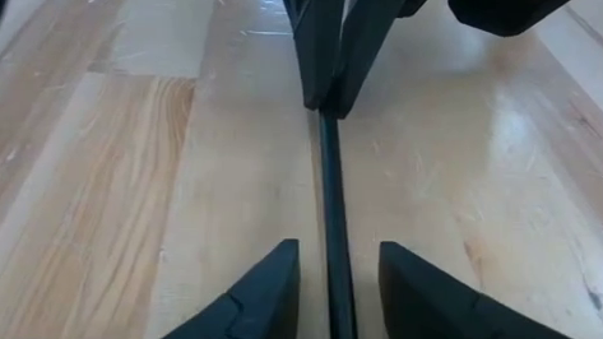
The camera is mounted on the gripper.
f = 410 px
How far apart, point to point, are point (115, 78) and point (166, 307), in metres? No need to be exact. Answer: 0.10 m
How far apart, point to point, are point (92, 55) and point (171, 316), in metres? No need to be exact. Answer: 0.12 m
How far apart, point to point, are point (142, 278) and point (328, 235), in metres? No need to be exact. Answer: 0.05 m
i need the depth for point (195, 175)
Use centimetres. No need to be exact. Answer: 13 cm
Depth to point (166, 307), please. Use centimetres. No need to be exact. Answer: 10 cm
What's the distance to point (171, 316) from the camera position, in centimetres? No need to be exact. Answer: 10 cm
